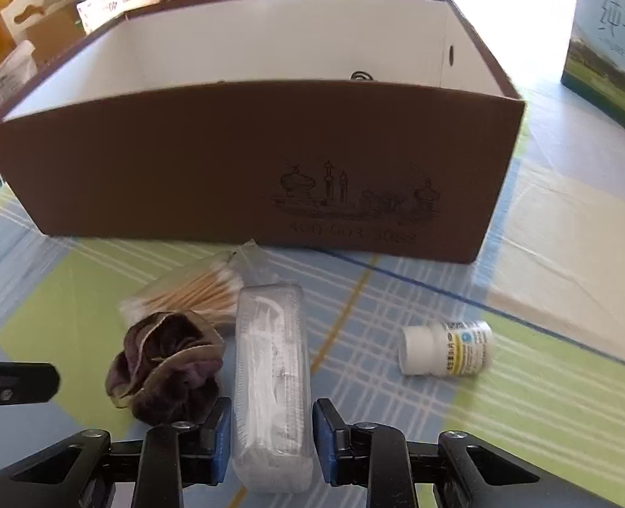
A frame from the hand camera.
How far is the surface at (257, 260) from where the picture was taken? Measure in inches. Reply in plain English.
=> Measured from the camera, the surface at (257, 260) is 10.4 in away.
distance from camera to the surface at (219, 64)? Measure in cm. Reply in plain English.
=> The surface at (219, 64) is at a depth of 41.8 cm.
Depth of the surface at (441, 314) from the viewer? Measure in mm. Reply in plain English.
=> Seen from the camera, the surface at (441, 314) lies at a depth of 234 mm.
